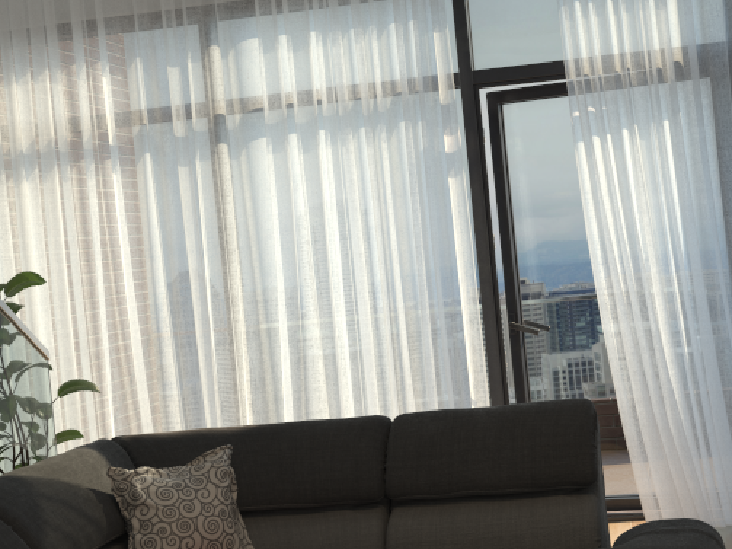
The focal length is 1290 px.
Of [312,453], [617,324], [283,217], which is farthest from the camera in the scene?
[283,217]

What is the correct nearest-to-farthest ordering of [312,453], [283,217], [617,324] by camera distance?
[312,453], [617,324], [283,217]

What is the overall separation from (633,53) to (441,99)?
84cm

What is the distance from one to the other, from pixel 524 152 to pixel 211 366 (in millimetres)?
1713

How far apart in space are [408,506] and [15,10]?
3229mm

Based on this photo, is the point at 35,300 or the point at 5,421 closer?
the point at 5,421

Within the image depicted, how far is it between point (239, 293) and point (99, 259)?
65 centimetres

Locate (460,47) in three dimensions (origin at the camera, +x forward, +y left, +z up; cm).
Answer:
(573, -42, 101)

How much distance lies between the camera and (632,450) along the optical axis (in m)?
5.10

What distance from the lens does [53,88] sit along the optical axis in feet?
19.4

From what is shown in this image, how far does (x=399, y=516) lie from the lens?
3918mm

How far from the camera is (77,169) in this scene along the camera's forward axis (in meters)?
6.03

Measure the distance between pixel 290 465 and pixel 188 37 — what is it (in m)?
2.46

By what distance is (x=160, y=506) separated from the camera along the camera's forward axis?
3.85 metres

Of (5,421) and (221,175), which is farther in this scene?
(221,175)

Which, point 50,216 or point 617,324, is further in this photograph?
point 50,216

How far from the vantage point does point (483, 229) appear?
5.74 meters

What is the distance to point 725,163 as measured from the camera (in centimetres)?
524

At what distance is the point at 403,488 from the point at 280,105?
2.32 meters

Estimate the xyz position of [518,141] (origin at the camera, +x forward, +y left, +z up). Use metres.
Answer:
(5.93, -0.71, 0.61)

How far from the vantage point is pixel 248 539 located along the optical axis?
3.97m

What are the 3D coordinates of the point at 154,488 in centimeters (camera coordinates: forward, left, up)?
(388, 62, -63)

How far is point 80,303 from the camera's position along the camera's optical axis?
5904mm
